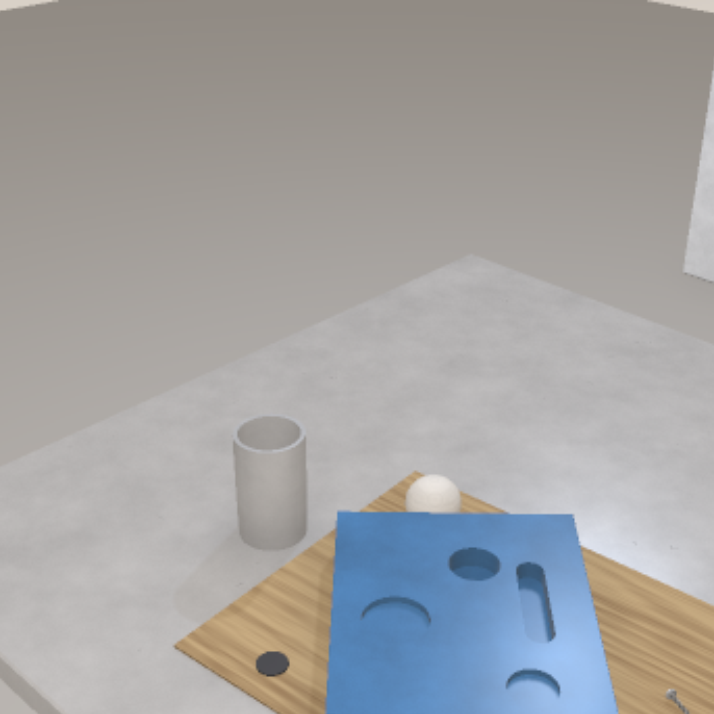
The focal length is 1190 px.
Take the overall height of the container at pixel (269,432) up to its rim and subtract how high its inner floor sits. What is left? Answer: Roughly 83 mm.
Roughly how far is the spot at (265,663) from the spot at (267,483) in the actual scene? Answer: Roughly 136 mm.
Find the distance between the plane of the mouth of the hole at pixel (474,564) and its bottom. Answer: Roughly 16 mm.
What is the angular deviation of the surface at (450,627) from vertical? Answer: Roughly 90 degrees.
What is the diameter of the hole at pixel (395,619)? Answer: Roughly 45 mm.
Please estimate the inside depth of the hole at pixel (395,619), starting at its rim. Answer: Roughly 5 mm.
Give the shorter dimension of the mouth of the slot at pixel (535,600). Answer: Roughly 19 mm.
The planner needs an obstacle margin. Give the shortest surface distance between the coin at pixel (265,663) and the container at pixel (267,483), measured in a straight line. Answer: Roughly 113 mm.
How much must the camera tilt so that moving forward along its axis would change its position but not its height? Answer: Roughly 29 degrees.
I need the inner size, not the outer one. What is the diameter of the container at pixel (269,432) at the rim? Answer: Roughly 47 mm.
